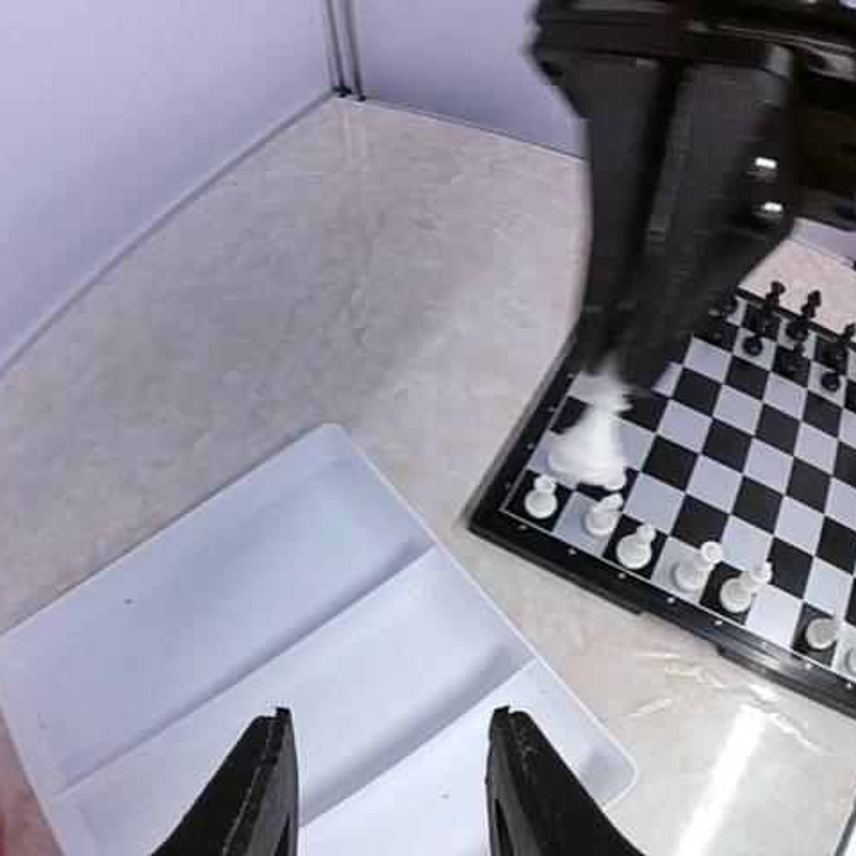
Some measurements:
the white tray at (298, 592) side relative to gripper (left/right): left
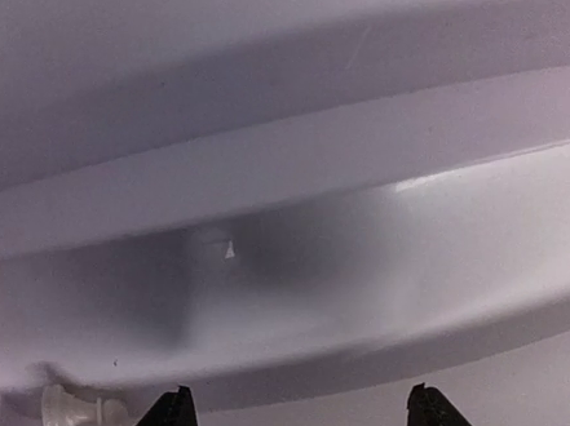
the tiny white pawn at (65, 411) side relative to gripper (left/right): left
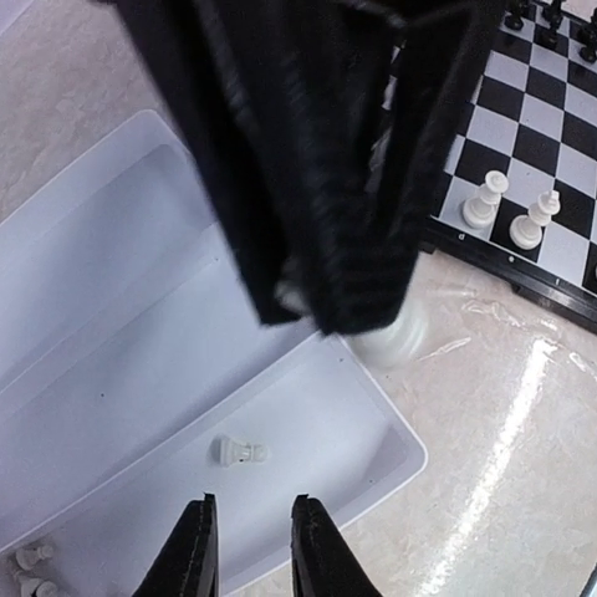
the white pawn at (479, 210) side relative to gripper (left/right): right
